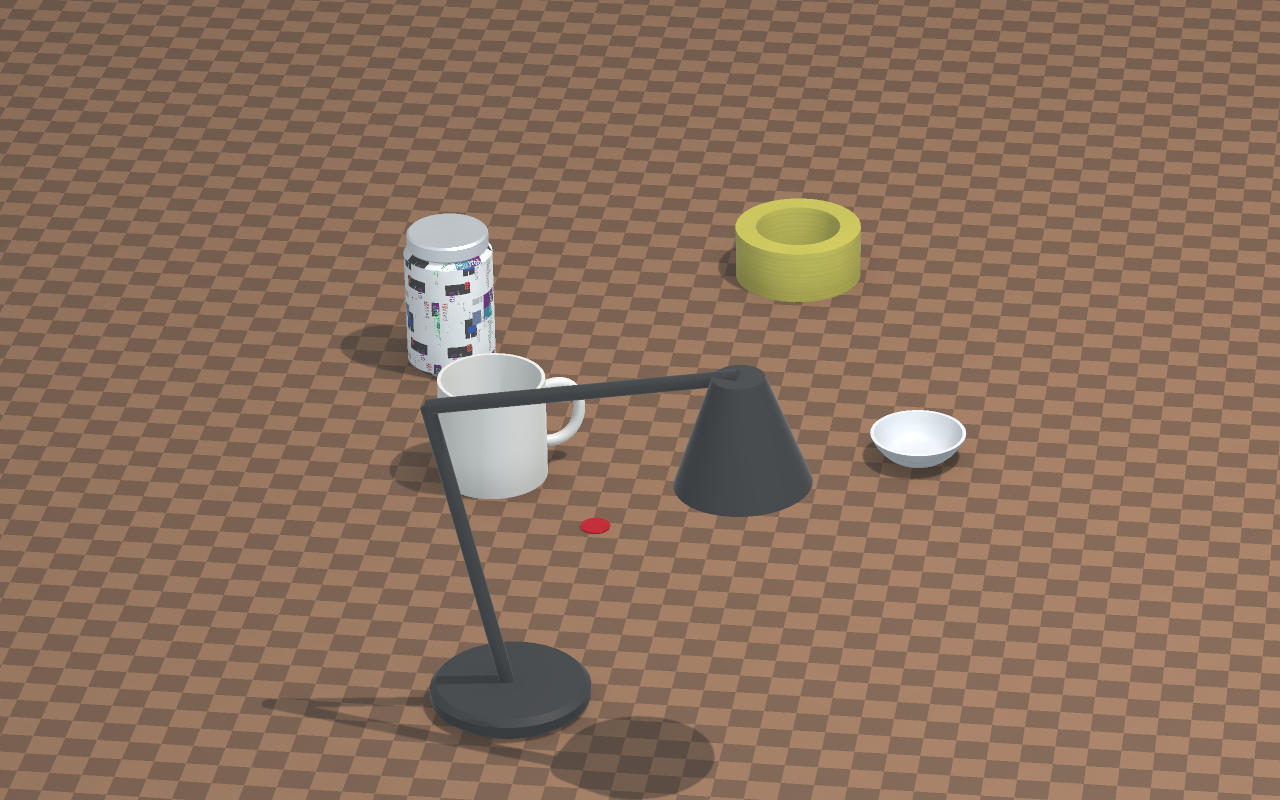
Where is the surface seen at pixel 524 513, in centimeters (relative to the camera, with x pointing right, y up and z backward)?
(-9.6, -9.5, -442.1)

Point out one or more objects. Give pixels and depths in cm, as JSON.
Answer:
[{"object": "jar", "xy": [448, 291], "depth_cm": 458.8}]

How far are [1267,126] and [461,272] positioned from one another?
2.956 feet

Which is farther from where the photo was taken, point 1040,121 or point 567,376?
point 1040,121

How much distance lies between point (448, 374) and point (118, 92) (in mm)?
832

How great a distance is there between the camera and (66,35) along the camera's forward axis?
528.7 centimetres

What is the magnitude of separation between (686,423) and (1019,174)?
57.2cm

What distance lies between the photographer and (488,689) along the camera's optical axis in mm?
4141

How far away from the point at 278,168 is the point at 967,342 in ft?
2.40

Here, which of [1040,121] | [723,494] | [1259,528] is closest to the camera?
[723,494]

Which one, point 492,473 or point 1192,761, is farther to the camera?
point 492,473

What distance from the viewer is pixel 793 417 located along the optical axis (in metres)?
4.56

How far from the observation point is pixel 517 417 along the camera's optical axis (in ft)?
14.48

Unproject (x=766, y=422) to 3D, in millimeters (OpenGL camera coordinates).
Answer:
(94, -17, -3951)

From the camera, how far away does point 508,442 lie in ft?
14.50

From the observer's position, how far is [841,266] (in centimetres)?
474.9

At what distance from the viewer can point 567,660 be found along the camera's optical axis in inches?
164.45

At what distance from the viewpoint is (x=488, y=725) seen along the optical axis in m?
4.10
